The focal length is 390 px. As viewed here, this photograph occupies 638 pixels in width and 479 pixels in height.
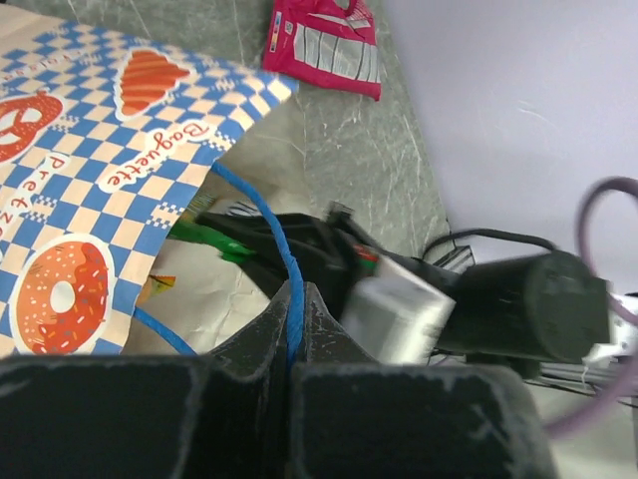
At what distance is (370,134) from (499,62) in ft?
0.92

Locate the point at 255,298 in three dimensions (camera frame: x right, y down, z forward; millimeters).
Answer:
(-81, 73, 506)

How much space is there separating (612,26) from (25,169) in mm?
788

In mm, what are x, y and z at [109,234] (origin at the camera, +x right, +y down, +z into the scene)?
(-94, -4, 175)

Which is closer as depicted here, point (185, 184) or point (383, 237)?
point (185, 184)

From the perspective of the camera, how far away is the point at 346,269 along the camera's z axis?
210mm

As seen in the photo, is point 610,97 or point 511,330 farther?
point 610,97

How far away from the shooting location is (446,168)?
878 millimetres

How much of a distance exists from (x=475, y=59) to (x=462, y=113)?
0.10m

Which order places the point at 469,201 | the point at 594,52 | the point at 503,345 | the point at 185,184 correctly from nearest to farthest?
the point at 185,184 < the point at 503,345 < the point at 594,52 < the point at 469,201

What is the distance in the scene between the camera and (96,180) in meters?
0.19

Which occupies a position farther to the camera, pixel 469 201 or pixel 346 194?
pixel 469 201

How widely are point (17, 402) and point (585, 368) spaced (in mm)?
967

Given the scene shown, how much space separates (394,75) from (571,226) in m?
0.46

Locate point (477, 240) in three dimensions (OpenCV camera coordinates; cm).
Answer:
(36.3, -0.3, 88.9)

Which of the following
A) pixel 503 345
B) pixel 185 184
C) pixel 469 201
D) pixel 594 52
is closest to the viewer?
pixel 185 184

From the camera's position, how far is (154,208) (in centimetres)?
17.8

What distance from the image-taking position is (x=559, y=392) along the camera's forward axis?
3.109 ft

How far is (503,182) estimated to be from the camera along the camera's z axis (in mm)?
799

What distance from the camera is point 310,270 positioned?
219 mm

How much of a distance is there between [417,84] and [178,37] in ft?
1.78

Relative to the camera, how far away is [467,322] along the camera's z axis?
228 mm

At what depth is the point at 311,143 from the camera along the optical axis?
63.2cm
